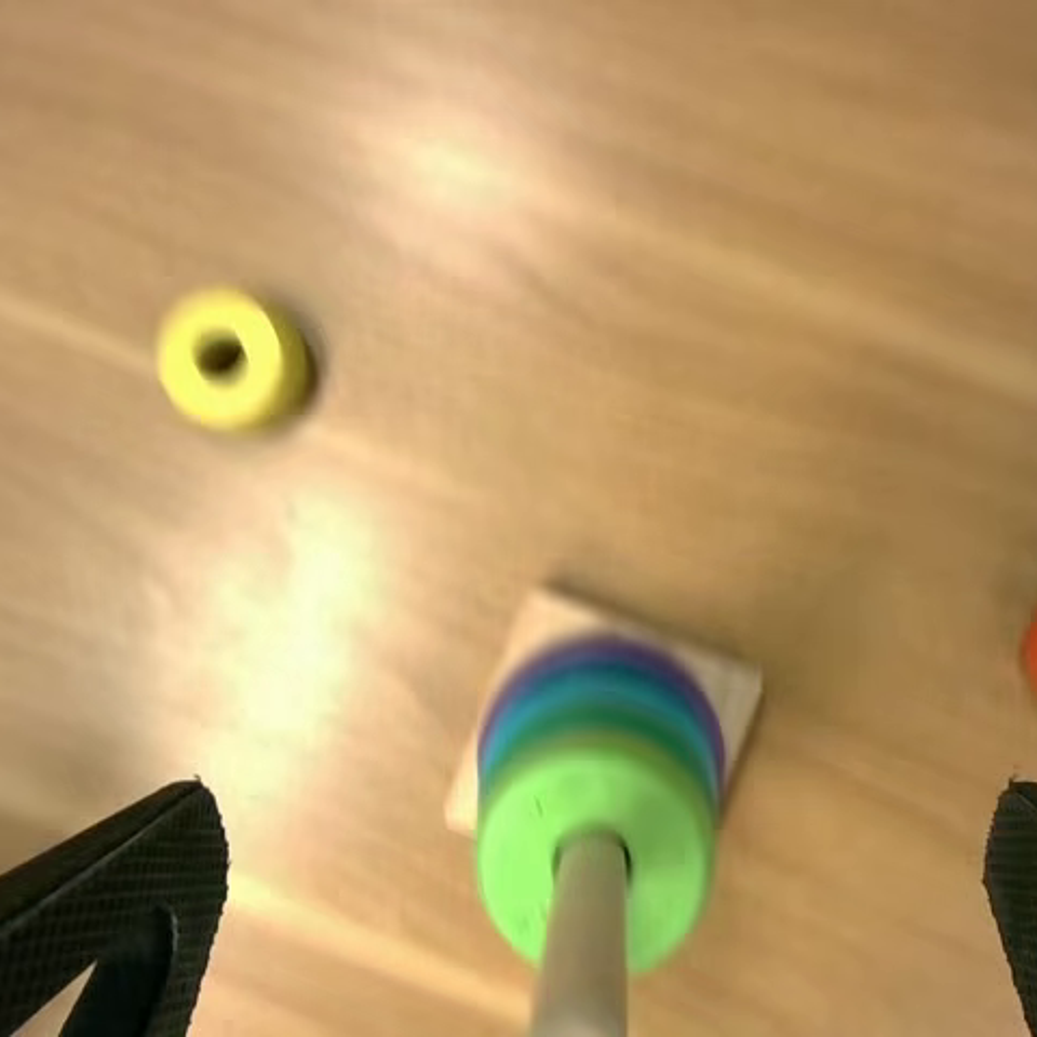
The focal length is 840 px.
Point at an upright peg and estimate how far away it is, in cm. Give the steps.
Position in the image: (584, 943)
Edge pixels: (547, 933), (625, 933)
Size in pixels = 625 - 547 = 78 px
True size ≈ 1.4 cm
Depth = focal length × true size / size in pixels = 840 × 1.4 / 78 = 15.1 cm
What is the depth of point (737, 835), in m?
0.296
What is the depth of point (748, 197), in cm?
29.7
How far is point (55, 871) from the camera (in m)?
0.071
